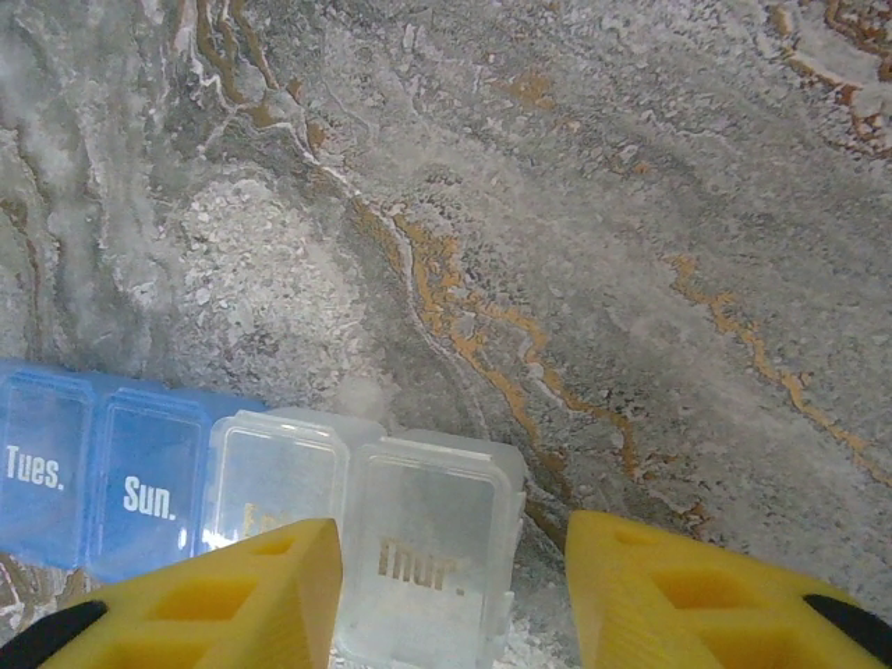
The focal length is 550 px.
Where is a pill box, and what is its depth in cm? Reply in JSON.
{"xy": [435, 502], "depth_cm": 8.9}
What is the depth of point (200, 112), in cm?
13.1
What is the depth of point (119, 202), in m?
0.138
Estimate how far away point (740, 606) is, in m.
0.066
